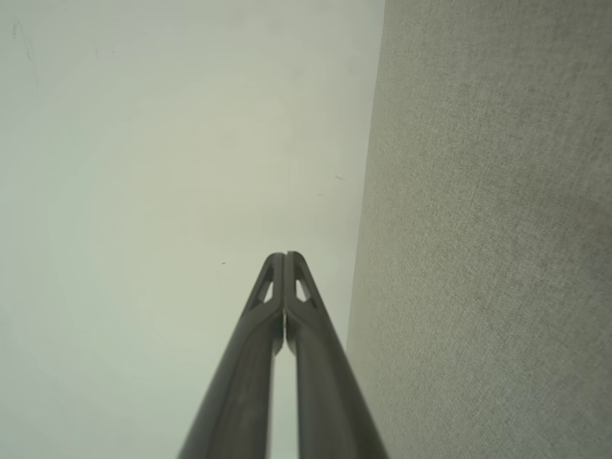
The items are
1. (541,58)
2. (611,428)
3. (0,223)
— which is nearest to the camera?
(611,428)

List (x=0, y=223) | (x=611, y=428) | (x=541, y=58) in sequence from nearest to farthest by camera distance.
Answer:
(x=611, y=428)
(x=541, y=58)
(x=0, y=223)

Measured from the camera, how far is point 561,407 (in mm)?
139

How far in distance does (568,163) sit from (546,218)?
2.6 centimetres

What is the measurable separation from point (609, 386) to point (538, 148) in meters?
0.111

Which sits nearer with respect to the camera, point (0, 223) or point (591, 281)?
point (591, 281)

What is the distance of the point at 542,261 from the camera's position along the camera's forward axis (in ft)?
0.498

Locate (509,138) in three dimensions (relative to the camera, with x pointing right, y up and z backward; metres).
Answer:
(0.111, 0.050, -0.173)

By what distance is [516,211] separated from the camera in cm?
16.8

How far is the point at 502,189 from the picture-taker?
0.177 metres

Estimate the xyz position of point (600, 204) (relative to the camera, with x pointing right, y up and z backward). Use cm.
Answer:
(12.1, 1.0, -12.6)

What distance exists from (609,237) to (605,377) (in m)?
0.059

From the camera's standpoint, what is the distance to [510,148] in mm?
172

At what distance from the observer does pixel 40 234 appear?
43.8 cm

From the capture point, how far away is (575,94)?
0.136 m

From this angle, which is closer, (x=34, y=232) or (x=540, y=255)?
(x=540, y=255)

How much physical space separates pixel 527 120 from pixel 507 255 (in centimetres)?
7.1

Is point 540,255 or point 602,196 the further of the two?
point 540,255

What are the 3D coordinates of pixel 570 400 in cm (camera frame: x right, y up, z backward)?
(12.4, -8.0, -13.6)

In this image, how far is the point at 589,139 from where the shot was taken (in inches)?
5.15

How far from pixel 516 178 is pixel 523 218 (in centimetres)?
2.3

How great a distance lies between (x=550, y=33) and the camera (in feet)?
0.487

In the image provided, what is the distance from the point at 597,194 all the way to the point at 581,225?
0.014 metres
